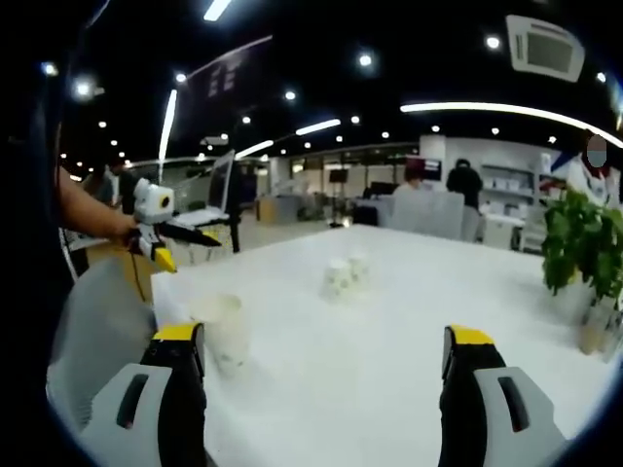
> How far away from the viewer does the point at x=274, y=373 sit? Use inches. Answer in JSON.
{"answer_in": 9.3}
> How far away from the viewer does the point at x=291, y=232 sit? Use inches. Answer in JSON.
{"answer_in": 189.1}
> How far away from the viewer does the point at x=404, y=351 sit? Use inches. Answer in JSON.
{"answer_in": 10.6}
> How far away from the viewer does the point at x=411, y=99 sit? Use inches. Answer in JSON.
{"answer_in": 117.9}
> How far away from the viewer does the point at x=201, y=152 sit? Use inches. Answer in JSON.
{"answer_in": 210.0}
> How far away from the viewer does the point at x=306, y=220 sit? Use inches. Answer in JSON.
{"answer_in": 232.2}
